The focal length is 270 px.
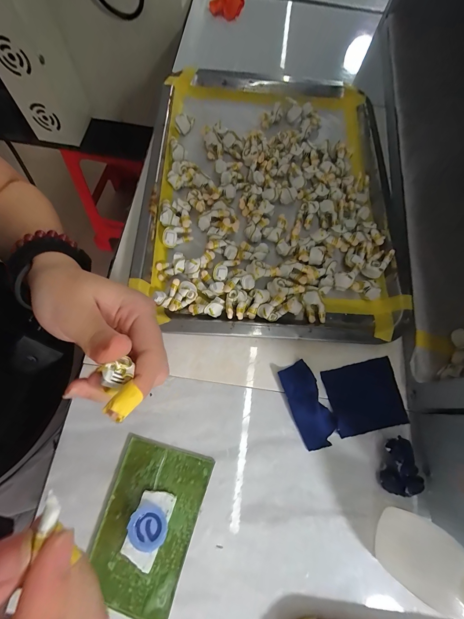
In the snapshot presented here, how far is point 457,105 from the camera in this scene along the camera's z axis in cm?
42.7

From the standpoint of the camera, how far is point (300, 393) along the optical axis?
22.8 cm

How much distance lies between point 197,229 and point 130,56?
0.51m

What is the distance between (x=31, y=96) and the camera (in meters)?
0.46

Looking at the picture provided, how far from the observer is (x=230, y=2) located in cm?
40.5

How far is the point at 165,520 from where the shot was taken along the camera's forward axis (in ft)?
0.60

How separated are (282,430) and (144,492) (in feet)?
0.39

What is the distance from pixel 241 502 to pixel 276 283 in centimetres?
18.5

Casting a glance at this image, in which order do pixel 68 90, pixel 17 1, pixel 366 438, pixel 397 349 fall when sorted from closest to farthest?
pixel 366 438
pixel 397 349
pixel 17 1
pixel 68 90

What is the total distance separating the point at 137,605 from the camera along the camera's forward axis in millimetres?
168

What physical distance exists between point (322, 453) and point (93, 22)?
77.3cm

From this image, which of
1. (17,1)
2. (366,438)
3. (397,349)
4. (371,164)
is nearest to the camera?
(366,438)

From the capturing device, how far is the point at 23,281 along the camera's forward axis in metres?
0.19

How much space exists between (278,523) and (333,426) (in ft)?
0.28

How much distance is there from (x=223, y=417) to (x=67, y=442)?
12.7 cm

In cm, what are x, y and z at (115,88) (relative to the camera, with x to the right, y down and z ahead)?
(-25.6, -48.1, 60.4)

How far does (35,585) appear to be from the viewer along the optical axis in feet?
0.26

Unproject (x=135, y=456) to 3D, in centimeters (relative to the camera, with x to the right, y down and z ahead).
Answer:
(-7.6, 11.7, 20.2)

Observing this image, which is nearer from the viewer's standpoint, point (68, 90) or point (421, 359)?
point (421, 359)

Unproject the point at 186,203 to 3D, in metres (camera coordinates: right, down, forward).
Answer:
(-0.048, -0.108, 0.282)

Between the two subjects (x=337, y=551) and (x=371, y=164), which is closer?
(x=337, y=551)

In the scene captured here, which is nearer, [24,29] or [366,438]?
[366,438]

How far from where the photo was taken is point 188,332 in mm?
229
